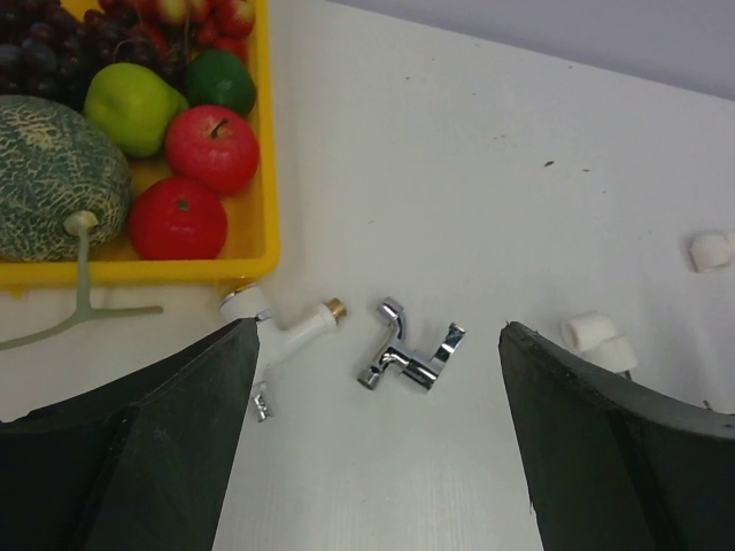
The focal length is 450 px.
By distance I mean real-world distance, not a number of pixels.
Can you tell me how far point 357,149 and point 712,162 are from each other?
51.3cm

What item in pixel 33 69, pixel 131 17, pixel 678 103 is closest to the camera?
pixel 33 69

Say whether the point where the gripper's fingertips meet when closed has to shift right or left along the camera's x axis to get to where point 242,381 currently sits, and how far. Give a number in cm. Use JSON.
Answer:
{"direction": "left", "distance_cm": 4.0}

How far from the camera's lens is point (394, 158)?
1.631 feet

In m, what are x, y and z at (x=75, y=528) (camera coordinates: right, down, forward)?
(-0.045, 0.038, 0.067)

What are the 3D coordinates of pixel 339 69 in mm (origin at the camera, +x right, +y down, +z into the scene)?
(-41, -246, 531)

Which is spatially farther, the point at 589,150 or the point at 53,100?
the point at 589,150

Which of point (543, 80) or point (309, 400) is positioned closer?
point (309, 400)

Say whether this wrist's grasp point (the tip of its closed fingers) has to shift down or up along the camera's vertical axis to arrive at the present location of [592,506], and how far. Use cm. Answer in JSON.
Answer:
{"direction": "down", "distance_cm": 2.5}

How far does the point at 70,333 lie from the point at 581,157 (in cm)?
58.4

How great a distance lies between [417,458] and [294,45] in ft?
1.55

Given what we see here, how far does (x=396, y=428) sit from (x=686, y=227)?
1.502 feet

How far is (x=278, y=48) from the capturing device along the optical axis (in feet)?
1.71

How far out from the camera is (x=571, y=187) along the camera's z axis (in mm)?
543

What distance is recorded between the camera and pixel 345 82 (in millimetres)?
525

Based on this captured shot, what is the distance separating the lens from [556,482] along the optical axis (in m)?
0.10

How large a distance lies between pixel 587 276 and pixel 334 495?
0.35m

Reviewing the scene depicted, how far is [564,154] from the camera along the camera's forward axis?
22.12 inches

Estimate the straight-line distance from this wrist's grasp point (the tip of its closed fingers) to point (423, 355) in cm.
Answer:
25.4

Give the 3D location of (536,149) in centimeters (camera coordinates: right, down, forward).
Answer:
(20.3, -15.7, 55.4)

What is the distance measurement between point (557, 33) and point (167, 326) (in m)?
0.62

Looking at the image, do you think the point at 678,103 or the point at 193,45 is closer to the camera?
the point at 193,45

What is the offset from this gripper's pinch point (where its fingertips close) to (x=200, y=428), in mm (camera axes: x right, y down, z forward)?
(-41, 17, -45)

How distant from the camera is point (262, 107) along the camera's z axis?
1.335 feet

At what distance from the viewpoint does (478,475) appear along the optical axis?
1.261 ft

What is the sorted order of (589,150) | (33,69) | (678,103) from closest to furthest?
(33,69) < (589,150) < (678,103)

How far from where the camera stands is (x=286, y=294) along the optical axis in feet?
1.34
